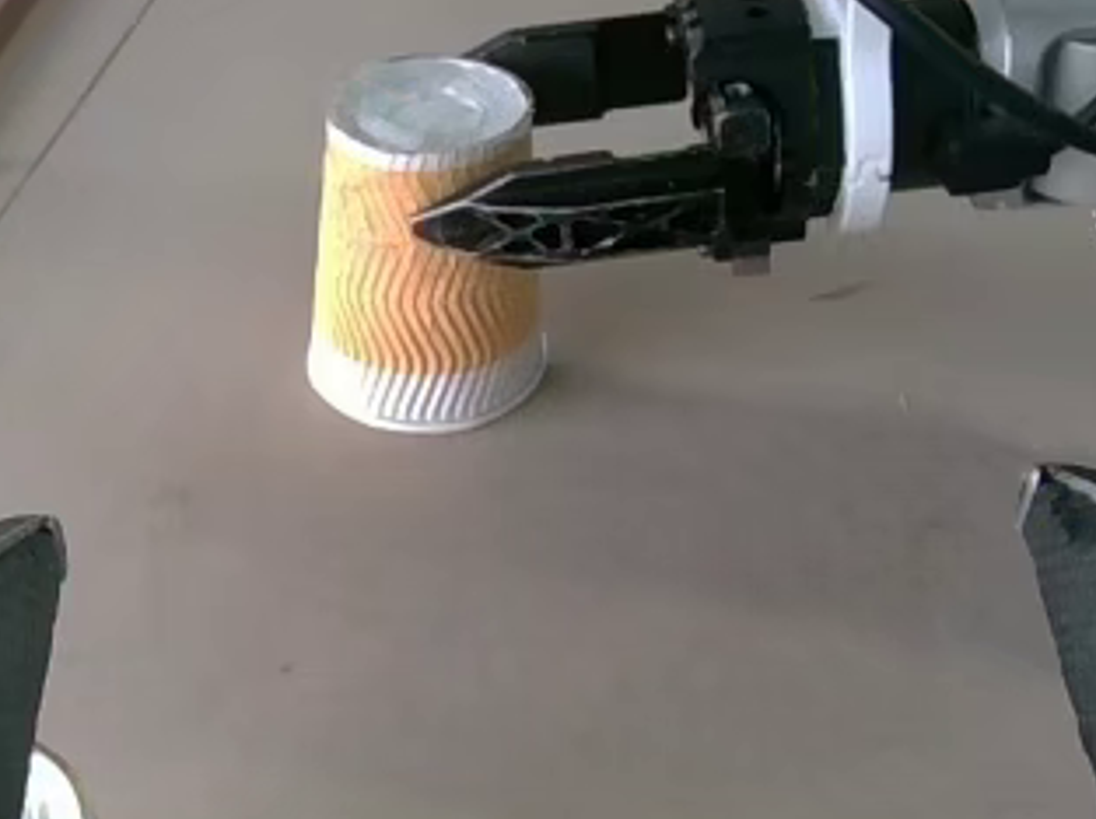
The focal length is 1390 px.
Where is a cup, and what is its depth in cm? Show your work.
Location: (428, 334)
Edges: (427, 57), (427, 432)
Size in the image = 432 − 57 = 375 px
Actual size ≈ 10.4 cm
Depth = focal length × actual size / size in the image = 1390 × 10.4 / 375 = 38.5 cm
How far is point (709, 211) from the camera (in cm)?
33.0
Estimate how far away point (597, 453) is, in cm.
39.4
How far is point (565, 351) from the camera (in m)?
0.43
